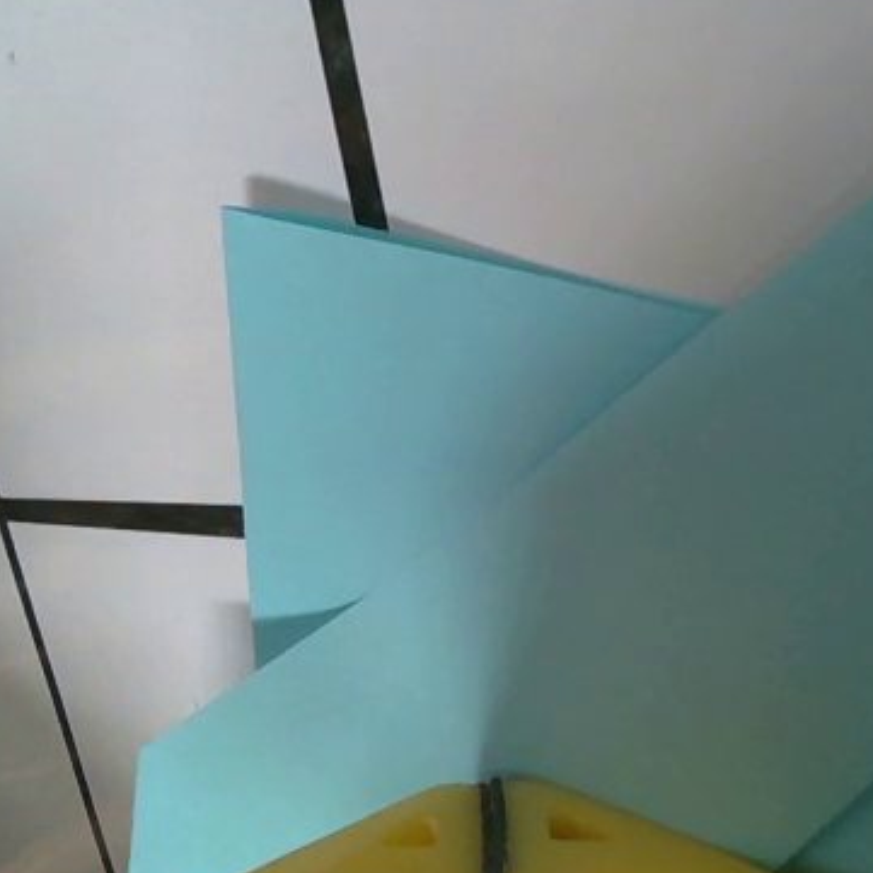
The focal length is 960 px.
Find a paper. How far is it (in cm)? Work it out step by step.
Position in the image: (702, 627)
Edge pixels: (510, 491), (787, 857)
Apparent size = sqrt((787 - 510)**2 + (857 - 491)**2) = 459 px
Real size ~ 3.5 cm
Depth = focal length * real size / apparent size = 960 * 3.5 / 459 = 7.3 cm
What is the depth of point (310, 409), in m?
0.09
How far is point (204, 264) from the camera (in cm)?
10.0
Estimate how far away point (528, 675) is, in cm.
8.2
